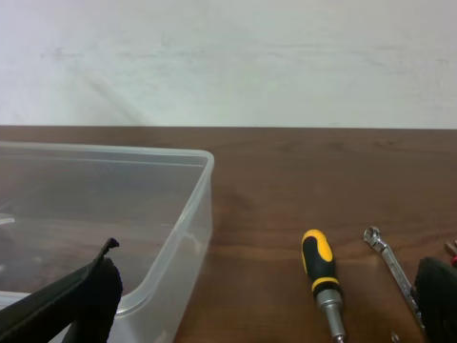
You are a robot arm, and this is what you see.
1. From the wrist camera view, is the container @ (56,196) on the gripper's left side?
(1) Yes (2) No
(1)
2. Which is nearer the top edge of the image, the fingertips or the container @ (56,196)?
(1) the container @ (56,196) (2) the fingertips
(1)
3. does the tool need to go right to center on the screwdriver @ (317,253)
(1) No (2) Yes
(2)
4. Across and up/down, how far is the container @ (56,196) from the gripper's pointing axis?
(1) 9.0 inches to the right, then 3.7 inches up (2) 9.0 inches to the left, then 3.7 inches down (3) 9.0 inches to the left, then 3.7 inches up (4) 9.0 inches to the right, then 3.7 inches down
(2)
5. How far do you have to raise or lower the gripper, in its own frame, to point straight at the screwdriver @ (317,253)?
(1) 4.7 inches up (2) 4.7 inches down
(2)
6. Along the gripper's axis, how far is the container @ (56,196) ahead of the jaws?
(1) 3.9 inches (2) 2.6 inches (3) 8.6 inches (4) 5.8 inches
(3)
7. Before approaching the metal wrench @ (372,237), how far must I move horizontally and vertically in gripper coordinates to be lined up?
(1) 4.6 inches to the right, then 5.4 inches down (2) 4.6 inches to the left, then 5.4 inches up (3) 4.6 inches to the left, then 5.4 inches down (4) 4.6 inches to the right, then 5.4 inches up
(1)
